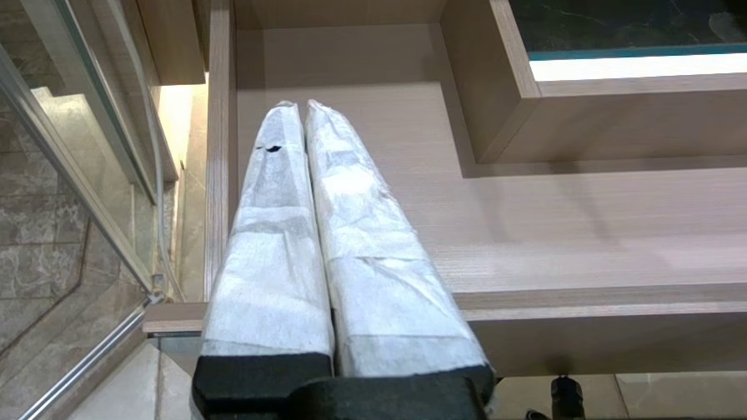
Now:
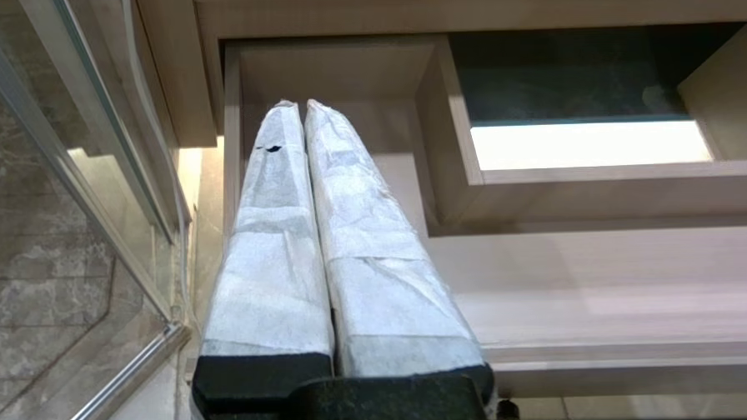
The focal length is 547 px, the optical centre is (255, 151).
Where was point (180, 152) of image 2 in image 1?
[161, 91]
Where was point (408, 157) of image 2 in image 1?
[435, 88]
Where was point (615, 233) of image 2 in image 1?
[694, 172]
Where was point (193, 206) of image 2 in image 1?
[180, 163]
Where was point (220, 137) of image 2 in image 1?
[207, 73]
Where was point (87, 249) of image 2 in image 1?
[57, 212]
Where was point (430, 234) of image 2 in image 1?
[464, 175]
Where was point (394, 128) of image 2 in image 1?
[416, 55]
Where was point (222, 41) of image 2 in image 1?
out of view
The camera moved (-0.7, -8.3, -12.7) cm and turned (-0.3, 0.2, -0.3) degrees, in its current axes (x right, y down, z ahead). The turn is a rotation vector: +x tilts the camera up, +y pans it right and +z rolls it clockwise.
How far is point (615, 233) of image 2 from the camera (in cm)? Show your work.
Match in image 1: (694, 172)
Lens distortion: small
Without the rotation = (694, 172) rotated by (0.3, -0.2, 0.3) degrees = (691, 171)
Disparity in x = 691 - 615 = 76 px
Pixels from centre = 691 - 255 = 436 px
Depth = (focal length * move right - pixels from centre * move ahead) / disparity = (547 * (-0.7) - 436 * (-12.7)) / 76 = (-382.9 - (-5537.2)) / 76 = 5154.3 / 76 = 67.8 cm
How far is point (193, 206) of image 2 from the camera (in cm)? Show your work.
Match in image 1: (180, 163)
Lens distortion: small
Without the rotation = (180, 163) rotated by (0.3, -0.2, 0.3) degrees = (178, 160)
Disparity in y = 160 - 206 = -46 px
Pixels from centre = 160 - 151 = 9 px
Depth = (focal length * move down - pixels from centre * move ahead) / disparity = (547 * (-8.3) - 9 * (-12.7)) / (-46) = (-4540.1 - (-114.3)) / (-46) = -4425.8 / (-46) = 96.2 cm
